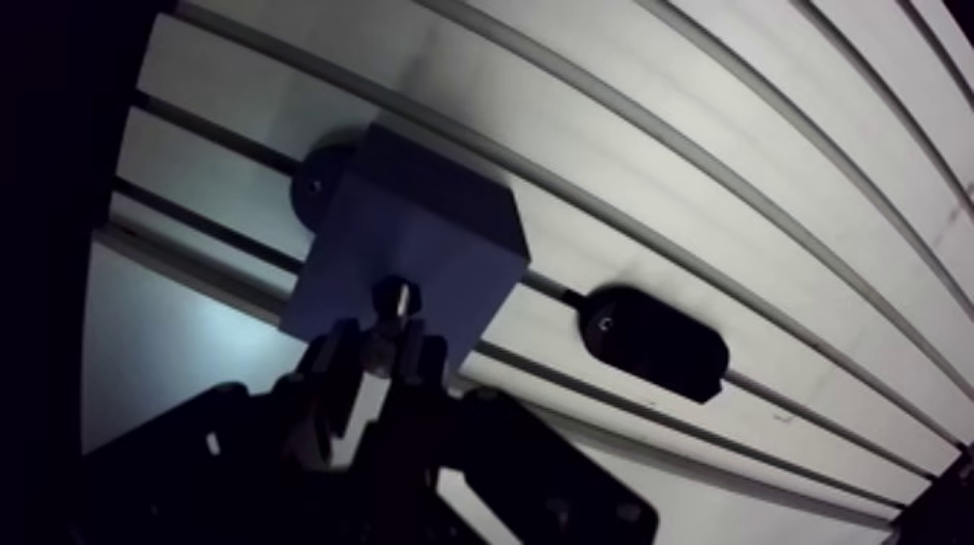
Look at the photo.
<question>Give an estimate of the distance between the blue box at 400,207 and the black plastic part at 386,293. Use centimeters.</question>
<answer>3.2</answer>
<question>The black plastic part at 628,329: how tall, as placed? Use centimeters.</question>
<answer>3.0</answer>
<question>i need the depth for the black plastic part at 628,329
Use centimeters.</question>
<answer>29.6</answer>
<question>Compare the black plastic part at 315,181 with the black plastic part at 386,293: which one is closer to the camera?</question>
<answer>black plastic part at 386,293</answer>
